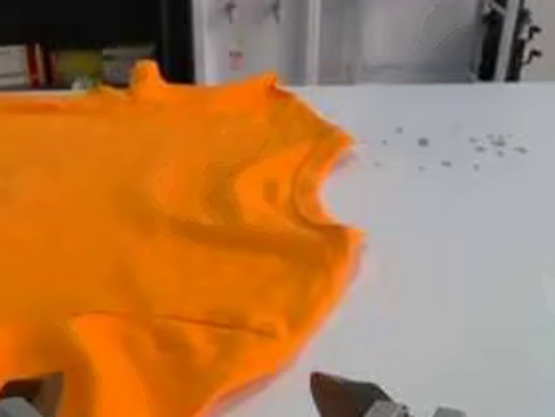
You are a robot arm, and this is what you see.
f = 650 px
[INFO] which nearer the spot at column 105, row 172 or the spot at column 192, row 66: the spot at column 105, row 172
[INFO] depth of the spot at column 269, row 58: 162 centimetres
[INFO] estimated depth of the spot at column 520, row 14: 180 centimetres
[INFO] the spot at column 516, row 50 distance from lens: 182 centimetres
[INFO] the spot at column 283, row 129 camera depth: 56 centimetres
[INFO] depth to the spot at column 261, row 327: 32 centimetres
[INFO] Euclidean distance the spot at column 283, row 129 to the spot at column 516, row 50: 143 centimetres
